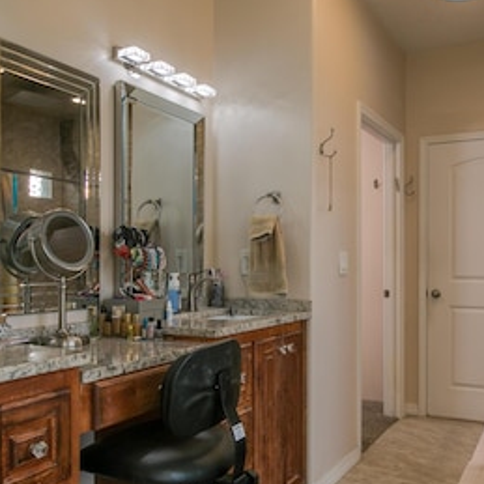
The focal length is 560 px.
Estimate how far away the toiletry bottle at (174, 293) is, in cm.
257.4
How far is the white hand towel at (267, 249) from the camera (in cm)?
268.8
